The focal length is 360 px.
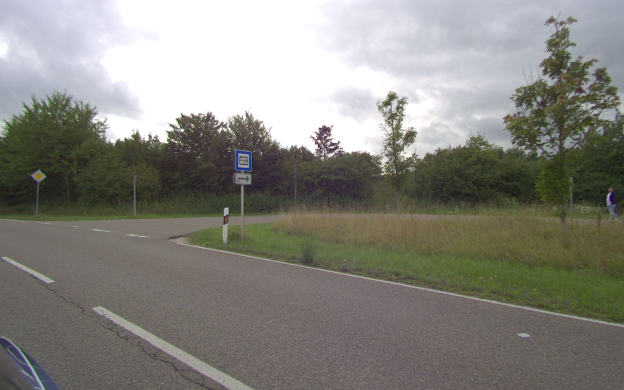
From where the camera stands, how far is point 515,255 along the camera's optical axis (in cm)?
762

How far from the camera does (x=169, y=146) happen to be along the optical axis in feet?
96.1

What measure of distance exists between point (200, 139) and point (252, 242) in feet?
73.2

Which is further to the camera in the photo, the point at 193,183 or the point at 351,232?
the point at 193,183

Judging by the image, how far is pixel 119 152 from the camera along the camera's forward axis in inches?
1160

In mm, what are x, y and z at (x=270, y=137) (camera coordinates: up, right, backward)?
(4598, -3441, -29531)

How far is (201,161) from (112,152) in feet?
28.3

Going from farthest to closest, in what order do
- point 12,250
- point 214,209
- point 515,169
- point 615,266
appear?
point 515,169
point 214,209
point 12,250
point 615,266

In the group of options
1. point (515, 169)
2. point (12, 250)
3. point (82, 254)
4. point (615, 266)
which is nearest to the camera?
point (615, 266)

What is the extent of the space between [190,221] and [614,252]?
1782cm

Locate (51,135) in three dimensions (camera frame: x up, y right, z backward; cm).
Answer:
(433, -1945, -2672)

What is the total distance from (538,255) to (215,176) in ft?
80.7

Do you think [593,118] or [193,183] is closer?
[593,118]

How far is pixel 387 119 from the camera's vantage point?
49.7 ft

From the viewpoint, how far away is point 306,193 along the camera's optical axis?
29.4 meters

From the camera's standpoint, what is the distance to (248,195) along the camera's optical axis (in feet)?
98.4

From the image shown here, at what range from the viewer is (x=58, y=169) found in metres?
27.5

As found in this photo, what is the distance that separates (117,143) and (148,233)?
2167cm

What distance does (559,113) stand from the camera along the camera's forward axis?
1026cm

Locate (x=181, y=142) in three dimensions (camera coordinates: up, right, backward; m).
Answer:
(4.29, -10.98, -30.10)

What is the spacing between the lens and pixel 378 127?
15.3 m

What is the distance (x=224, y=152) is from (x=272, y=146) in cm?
386

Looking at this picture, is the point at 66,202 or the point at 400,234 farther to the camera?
the point at 66,202
